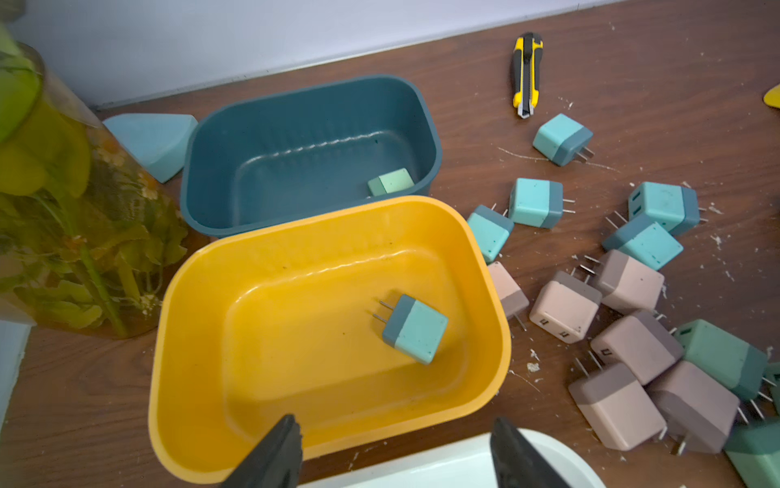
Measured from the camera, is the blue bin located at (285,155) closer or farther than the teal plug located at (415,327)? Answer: farther
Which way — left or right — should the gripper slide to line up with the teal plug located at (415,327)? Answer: right
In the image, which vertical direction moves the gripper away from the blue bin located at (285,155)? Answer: down
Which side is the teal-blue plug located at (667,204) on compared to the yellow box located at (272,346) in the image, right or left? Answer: right
